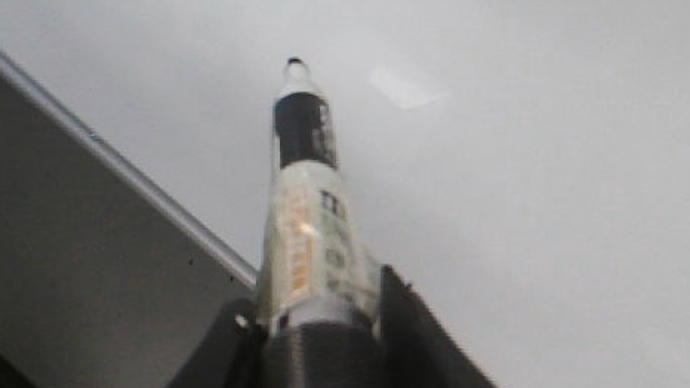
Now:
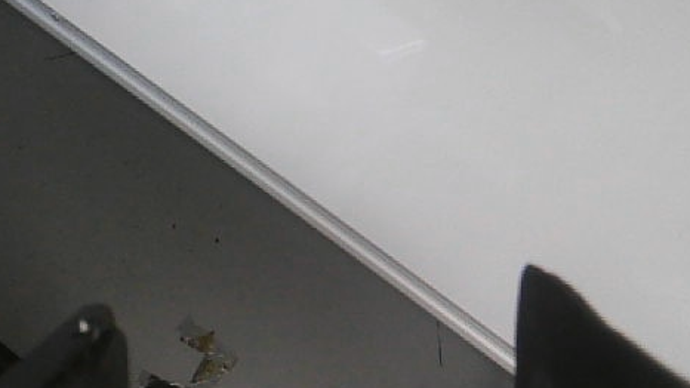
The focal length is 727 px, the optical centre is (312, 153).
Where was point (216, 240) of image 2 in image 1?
[233, 280]
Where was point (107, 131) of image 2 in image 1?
hidden
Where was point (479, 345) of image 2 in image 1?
out of view
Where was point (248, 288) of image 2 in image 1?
hidden
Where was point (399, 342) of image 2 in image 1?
out of view
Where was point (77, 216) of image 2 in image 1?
[99, 249]
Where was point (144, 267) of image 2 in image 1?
[161, 303]
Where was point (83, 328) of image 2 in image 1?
on the gripper
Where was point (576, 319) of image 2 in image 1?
on the gripper
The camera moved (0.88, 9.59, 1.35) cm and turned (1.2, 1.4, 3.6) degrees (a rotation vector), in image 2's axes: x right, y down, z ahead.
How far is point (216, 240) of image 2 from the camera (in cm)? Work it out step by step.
Same point in image 1: (233, 280)
Lens distortion: small
Without the rotation = (233, 280) rotated by (-1.2, -1.4, -3.6) degrees = (223, 301)
Shift in y = 301 - 240 = 61 px
Pixels from centre = 301 - 153 = 148 px
Depth = (focal length * move down - pixels from centre * move ahead) / shift = (727 * 9.59 - 148 * 1.35) / 61 = (6971.93 - 199.8) / 61 = 6772.13 / 61 = 111.0 cm
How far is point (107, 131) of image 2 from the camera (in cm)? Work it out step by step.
Same point in image 1: hidden, so can't triangulate
Depth by eye ~ 113.4 cm
